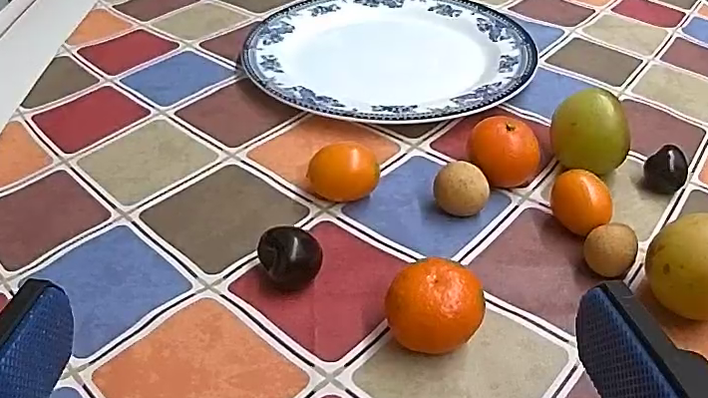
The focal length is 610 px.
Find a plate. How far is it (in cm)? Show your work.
Pixel: (406, 52)
Edge pixels: (240, 56), (537, 56)
Size in pixels = 537 − 240 = 297 px
Real size ≈ 21.9 cm
Distance = focal length × real size / size in pixels = 610 × 21.9 / 297 = 45.0 cm
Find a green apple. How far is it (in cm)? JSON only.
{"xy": [588, 124], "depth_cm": 31.3}
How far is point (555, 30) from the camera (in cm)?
50.7
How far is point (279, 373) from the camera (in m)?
0.233
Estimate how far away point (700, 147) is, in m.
0.351
